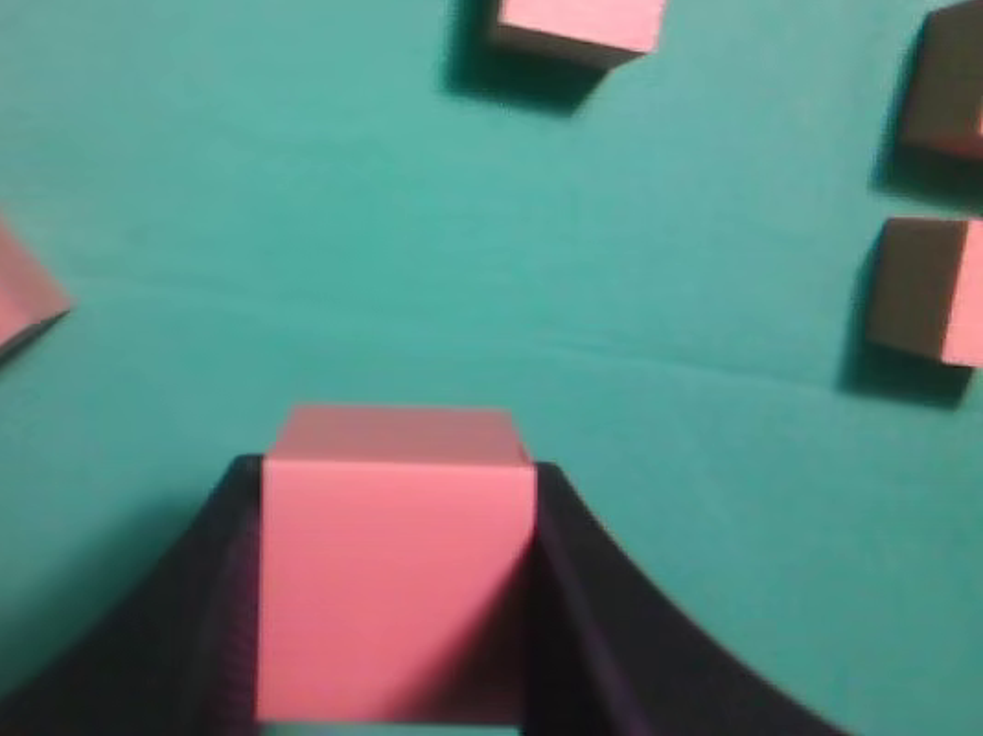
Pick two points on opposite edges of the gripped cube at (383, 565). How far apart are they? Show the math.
True size ~ 2.8 cm
Edges: (262, 562), (523, 569)
Apparent size = sqrt((523 - 262)**2 + (569 - 562)**2) = 261 px
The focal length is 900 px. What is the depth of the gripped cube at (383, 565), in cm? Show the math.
Distance from the camera = focal length * true size / apparent size = 900 * 2.8 / 261 = 9.7 cm
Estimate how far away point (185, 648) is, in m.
0.075
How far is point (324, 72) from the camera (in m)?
0.200
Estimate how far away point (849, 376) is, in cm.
21.4
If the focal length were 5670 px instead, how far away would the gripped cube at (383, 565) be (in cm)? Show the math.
Distance from the camera = focal length * true size / apparent size = 5670 * 2.8 / 261 = 60.8 cm
